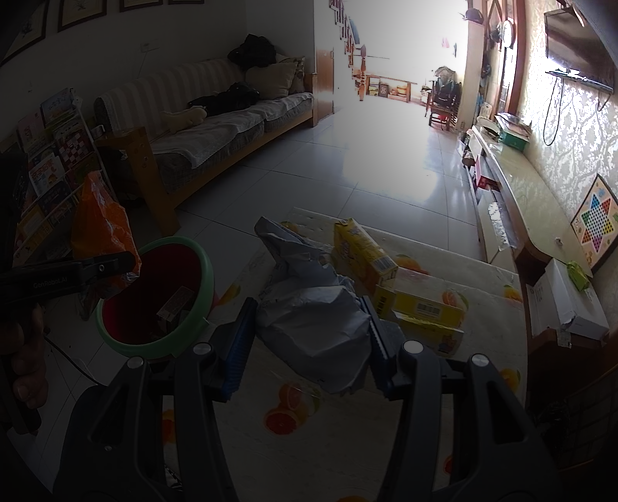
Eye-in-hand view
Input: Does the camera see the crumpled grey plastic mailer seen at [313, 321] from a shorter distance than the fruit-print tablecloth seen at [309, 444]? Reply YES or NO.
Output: YES
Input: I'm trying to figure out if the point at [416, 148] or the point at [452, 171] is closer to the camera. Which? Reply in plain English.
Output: It looks like the point at [452, 171] is nearer.
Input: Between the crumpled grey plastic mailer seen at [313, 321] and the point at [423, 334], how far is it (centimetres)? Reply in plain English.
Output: That's roughly 25.0 cm.
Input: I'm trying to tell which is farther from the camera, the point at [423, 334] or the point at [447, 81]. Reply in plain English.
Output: That would be the point at [447, 81].
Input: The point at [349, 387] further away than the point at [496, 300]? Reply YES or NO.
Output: NO
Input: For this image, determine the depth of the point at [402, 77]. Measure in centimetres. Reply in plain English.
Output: Its depth is about 352.5 cm.
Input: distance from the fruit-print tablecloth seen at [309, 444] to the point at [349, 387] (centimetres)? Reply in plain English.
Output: That's roughly 22.1 cm.
